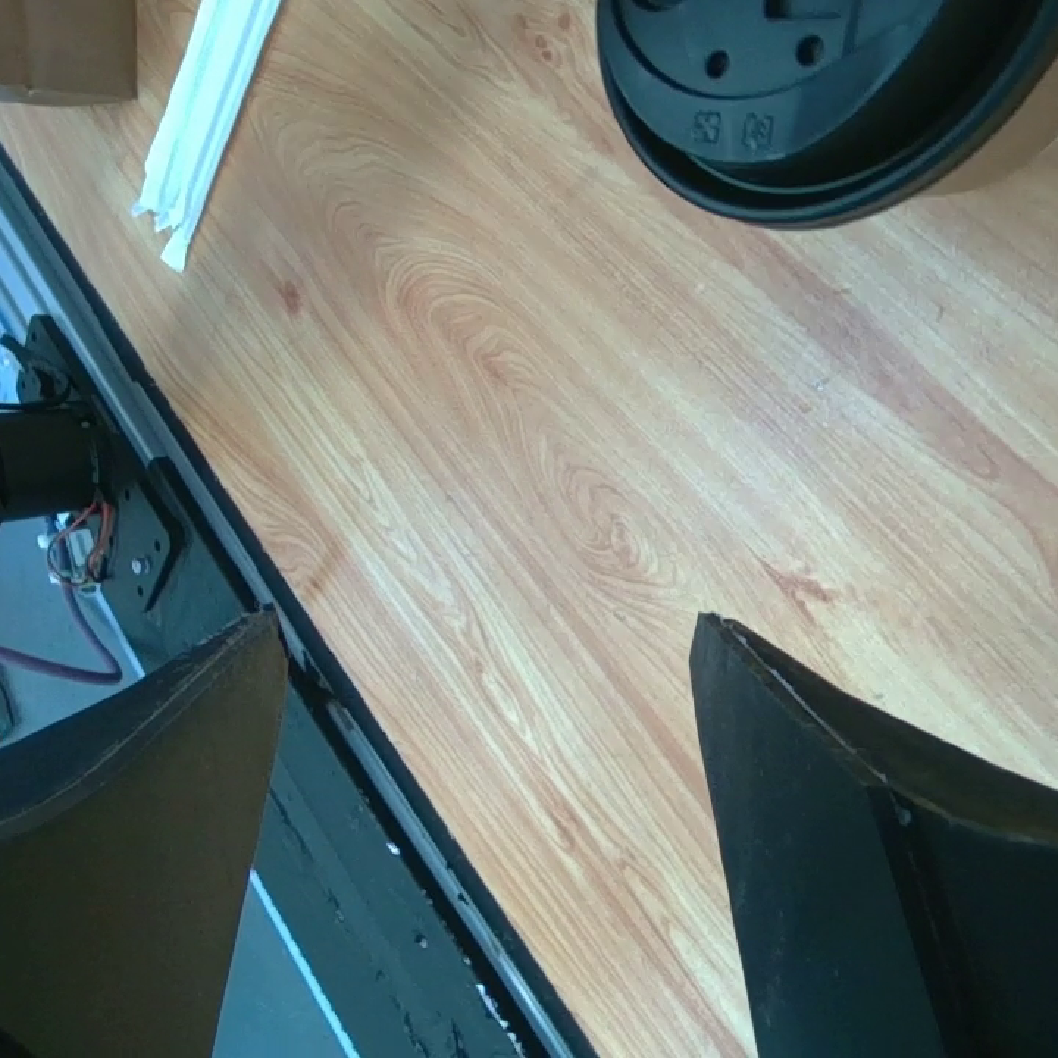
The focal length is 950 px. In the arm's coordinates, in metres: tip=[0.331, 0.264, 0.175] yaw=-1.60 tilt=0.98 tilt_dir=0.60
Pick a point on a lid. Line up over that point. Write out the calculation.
Lid: pixel (803, 108)
Where the gripper would land: (858, 523)
Gap right in the picture ≈ 0.029 m, after correcting for the viewing angle (in raw pixels, the point is left of the landing spot)
Gap up in the picture ≈ 0.084 m
Picture right, in the arm's axes = (cos(yaw), sin(yaw)) = (cos(-1.60), sin(-1.60)) = (-0.029, -1.000)
Picture up, in the arm's axes = (-sin(yaw), cos(yaw)) = (1.000, -0.029)
Move = gap right × picture right + gap up × picture up = 0.029 × (-0.029, -1.000) + 0.084 × (1.000, -0.029) = (0.083, -0.031) m
Target = tip + move = (0.331, 0.264) + (0.083, -0.031) = (0.414, 0.233) m
Length of the move = √(0.083² + (-0.031)²) = 0.089 m
Lined up to begin with (within 0.02 m)? 0.089 ≥ 0.02, so no
